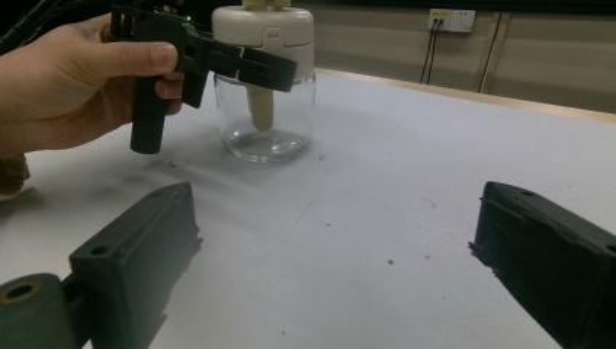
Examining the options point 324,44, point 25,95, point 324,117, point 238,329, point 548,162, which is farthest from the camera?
point 324,44

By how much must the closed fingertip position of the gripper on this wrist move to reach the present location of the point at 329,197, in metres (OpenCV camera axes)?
(0.007, 0.010, 0.120)

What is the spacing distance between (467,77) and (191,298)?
5.056ft

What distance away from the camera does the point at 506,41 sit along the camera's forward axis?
1278mm

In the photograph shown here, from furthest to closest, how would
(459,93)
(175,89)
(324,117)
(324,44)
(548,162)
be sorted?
(324,44) > (459,93) > (324,117) > (548,162) > (175,89)

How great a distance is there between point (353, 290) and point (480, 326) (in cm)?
6.0

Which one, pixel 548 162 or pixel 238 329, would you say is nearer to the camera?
pixel 238 329

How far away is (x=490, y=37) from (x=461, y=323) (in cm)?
147.9

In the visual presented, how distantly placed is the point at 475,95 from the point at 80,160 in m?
0.504

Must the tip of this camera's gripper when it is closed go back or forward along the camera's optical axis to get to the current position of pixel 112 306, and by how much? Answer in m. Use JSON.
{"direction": "back", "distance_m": 0.053}

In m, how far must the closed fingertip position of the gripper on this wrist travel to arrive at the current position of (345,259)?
0.082

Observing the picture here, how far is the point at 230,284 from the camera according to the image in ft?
0.556

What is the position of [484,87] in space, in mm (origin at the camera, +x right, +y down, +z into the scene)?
(782, -380, 1386)

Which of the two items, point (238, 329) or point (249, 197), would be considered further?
point (249, 197)

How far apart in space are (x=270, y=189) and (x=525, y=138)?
0.255 m

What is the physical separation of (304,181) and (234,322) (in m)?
0.124

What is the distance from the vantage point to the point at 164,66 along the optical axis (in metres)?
0.184

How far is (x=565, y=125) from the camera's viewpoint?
0.335m

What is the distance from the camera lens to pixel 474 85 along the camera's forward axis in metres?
1.400

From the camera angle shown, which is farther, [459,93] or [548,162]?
[459,93]

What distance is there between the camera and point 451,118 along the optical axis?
34.9 centimetres

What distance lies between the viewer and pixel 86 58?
0.180 metres

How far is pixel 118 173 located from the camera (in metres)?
0.267

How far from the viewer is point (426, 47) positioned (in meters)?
1.415

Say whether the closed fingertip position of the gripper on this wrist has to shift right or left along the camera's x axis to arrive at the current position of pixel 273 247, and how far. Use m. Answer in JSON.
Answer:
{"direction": "left", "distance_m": 0.029}

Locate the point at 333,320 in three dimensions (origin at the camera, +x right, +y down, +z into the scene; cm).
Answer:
(1.2, 7.0, 15.0)

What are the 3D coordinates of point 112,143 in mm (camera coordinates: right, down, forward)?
(-196, -31, 316)
